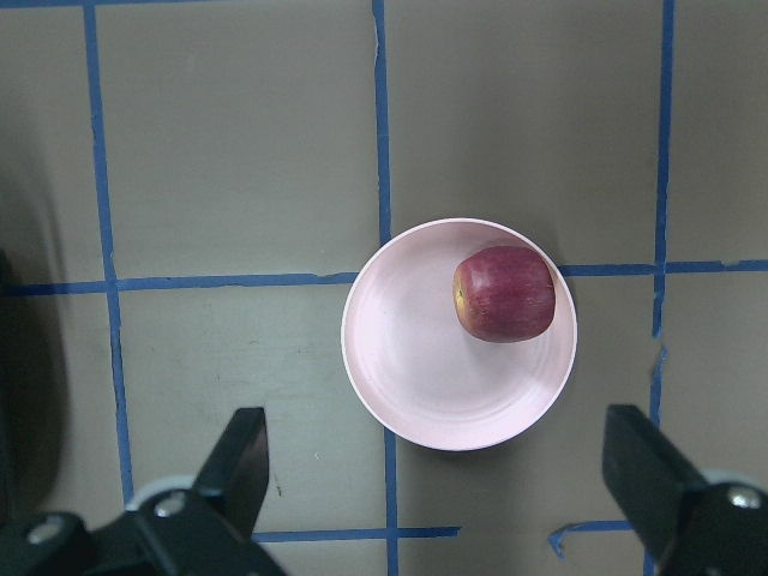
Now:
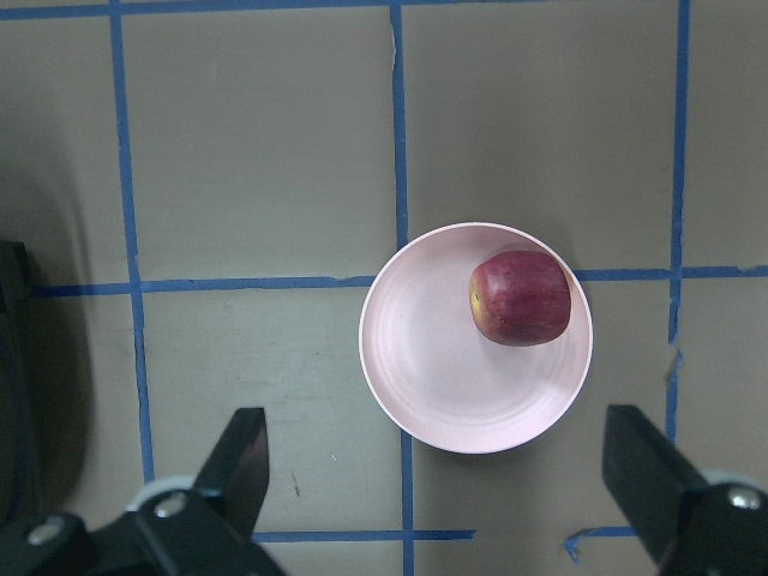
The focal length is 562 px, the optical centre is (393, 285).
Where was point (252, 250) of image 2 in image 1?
[232, 246]
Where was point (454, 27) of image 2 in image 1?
[436, 18]
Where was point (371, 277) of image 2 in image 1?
[353, 274]
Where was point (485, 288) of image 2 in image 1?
[469, 284]
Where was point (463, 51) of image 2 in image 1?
[446, 43]
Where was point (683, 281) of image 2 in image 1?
[667, 276]
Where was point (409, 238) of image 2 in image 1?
[392, 234]
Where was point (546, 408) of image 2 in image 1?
[531, 405]
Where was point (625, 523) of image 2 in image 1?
[610, 518]
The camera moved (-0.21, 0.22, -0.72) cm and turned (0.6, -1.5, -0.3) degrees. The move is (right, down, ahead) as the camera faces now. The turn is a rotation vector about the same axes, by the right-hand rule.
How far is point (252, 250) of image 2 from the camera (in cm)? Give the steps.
Same point in image 1: (232, 246)
Lens distortion: small
With the camera's turn undone = (232, 246) rotated by (-0.6, 1.5, 0.3) degrees = (248, 251)
Shift in x = 248 - 252 = -4 px, too small to triangulate
Depth by eye ≈ 49.8 cm
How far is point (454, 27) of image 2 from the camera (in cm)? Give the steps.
Same point in image 1: (436, 18)
Lens distortion: small
With the camera's turn undone = (436, 18) rotated by (-0.6, 1.5, 0.3) degrees = (452, 25)
Shift in x = 452 - 454 = -2 px, too small to triangulate
Depth by eye ≈ 47.6 cm
